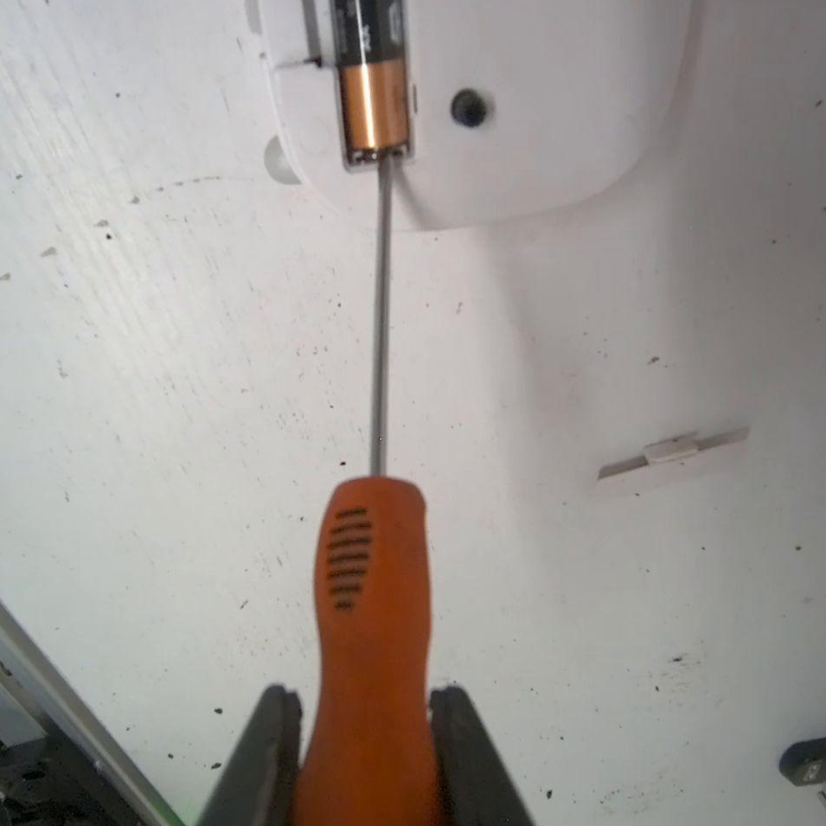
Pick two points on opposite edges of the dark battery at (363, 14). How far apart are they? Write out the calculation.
Real span ≈ 1.5 cm
Edges: (332, 16), (402, 13)
Span in the image = √((402 - 332)² + (16 - 13)²) = 70 px
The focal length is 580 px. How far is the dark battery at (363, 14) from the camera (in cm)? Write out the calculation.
Distance = focal length × real span / span in the image = 580 × 1.5 / 70 = 12.4 cm
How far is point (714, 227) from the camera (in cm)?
18.2
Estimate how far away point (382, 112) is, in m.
0.134
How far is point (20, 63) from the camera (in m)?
0.150
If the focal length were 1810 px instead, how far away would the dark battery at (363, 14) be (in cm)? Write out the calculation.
Distance = focal length × real span / span in the image = 1810 × 1.5 / 70 = 38.8 cm
